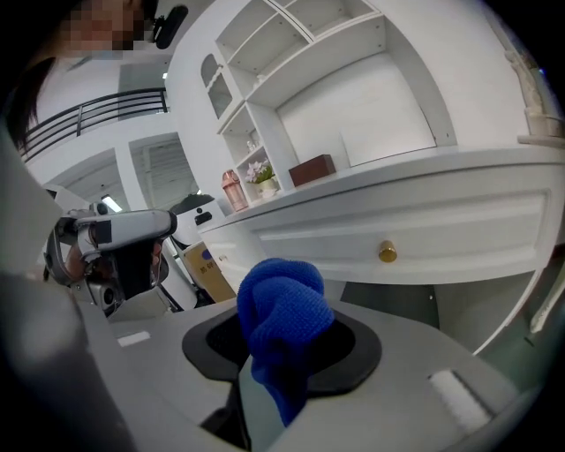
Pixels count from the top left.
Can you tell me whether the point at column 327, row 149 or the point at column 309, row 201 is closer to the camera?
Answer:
The point at column 309, row 201
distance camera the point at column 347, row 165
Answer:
603 mm
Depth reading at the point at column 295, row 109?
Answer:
614 mm
